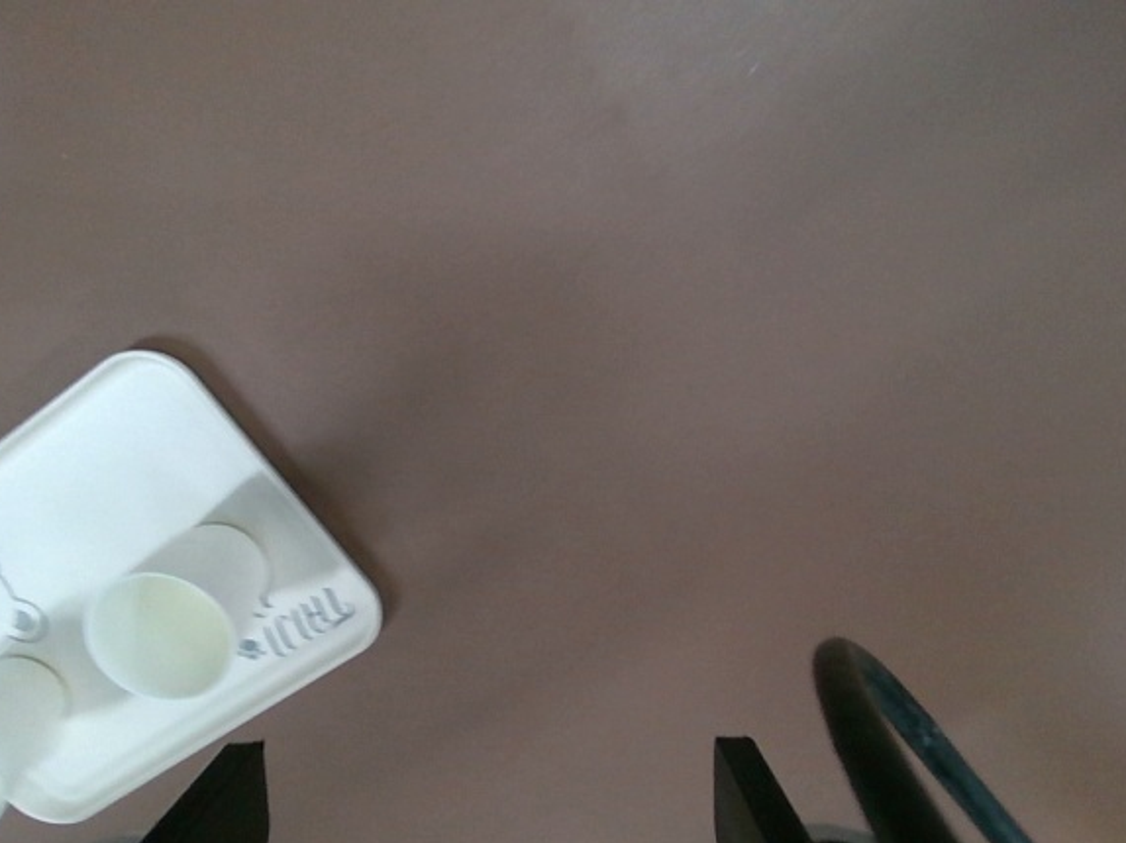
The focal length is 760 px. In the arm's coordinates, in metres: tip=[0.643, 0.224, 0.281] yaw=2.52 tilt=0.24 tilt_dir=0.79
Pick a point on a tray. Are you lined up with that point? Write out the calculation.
Tray: pixel (87, 471)
Spot straight below the gripper: (533, 406)
Offset right in the image ≈ -0.258 m
Offset up in the image ≈ -0.033 m
Image right, in the arm's axes = (cos(yaw), sin(yaw)) = (cos(2.52), sin(2.52)) = (-0.813, 0.582)
Image up, in the arm's axes = (-sin(yaw), cos(yaw)) = (-0.582, -0.813)
Move = offset right · image right + offset up · image up = -0.258 · (-0.813, 0.582) + (-0.033) · (-0.582, -0.813) = (0.229, -0.123) m
Target = tip + move = (0.643, 0.224) + (0.229, -0.123) = (0.872, 0.101) m
Distance to move = √(0.229² + (-0.123)²) = 0.260 m
Lined up (within 0.02 m)? 0.260 ≥ 0.02, so no
